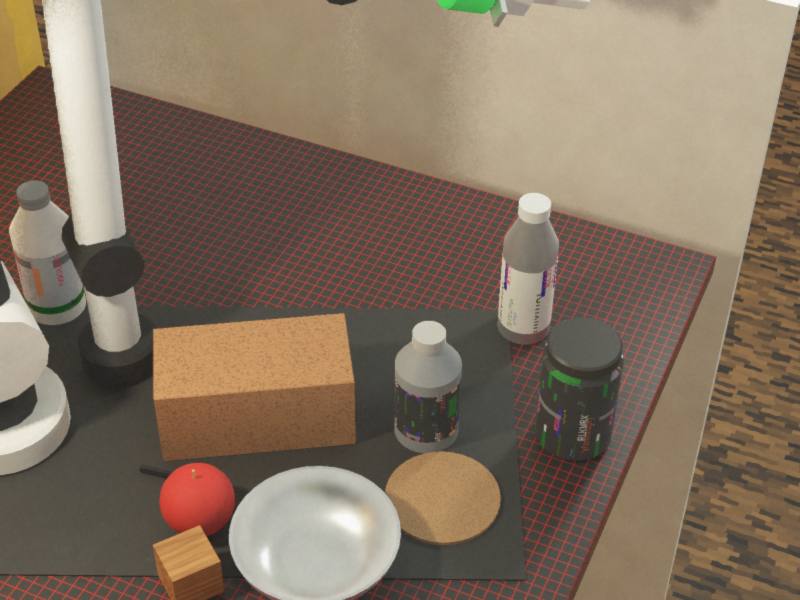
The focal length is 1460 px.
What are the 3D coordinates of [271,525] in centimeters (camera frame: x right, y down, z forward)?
(-11.3, 19.8, 128.5)

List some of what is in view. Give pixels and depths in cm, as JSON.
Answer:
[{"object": "block", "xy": [189, 566], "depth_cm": 121.5}]

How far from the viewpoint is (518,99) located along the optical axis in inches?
67.84

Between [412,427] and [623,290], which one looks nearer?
[412,427]

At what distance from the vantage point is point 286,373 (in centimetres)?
131.9

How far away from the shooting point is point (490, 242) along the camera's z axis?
1.582 meters

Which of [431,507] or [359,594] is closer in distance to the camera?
[359,594]

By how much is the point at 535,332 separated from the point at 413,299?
5.45 inches

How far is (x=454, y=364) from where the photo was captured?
4.301 ft

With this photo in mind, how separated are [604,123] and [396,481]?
0.570 meters

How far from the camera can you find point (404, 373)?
51.48 inches

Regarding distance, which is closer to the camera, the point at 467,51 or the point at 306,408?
the point at 306,408

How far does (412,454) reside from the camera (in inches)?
53.59

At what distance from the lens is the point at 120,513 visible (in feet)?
4.294

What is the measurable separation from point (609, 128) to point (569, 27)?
0.443 ft

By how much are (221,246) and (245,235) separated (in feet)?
0.100

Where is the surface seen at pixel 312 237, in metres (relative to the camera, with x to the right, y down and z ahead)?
(-0.095, -0.068, 1.585)

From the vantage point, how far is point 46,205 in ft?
4.601
